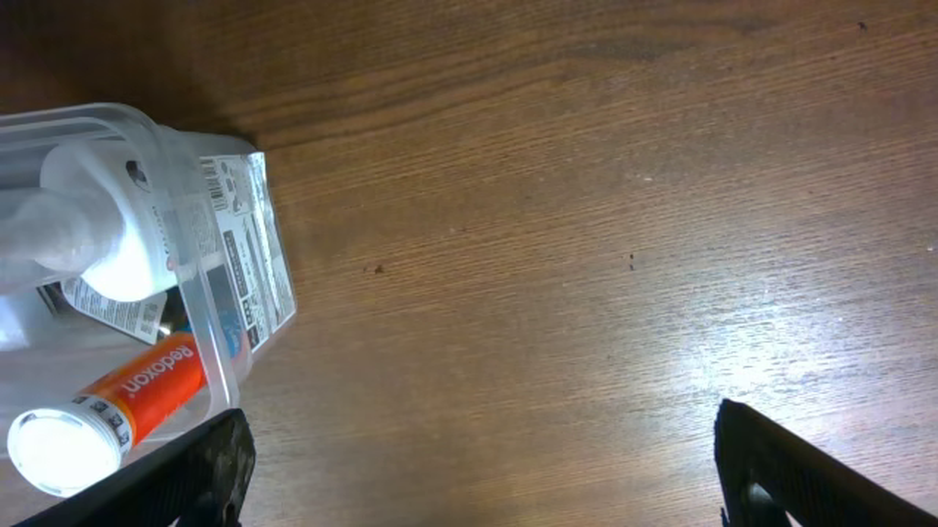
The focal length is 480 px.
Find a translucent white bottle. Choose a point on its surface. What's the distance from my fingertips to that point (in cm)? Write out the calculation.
Where the fingertips would meet: pixel (463, 436), depth: about 9.5 cm
Translucent white bottle: pixel (82, 221), depth: about 15.8 cm
Forward = object depth - fingertip depth = 15.8 - 9.5 = 6.3 cm
Right of the fingertips: about -12.8 cm
Down from the fingertips: about -4.8 cm
Straight-line distance = sqrt(forward^2 + right^2 + down^2) = sqrt(6.3^2 + (-12.8)^2 + (-4.8)^2) = 15.1 cm
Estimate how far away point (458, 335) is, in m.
0.282
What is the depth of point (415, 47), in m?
0.244
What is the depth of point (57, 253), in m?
0.153
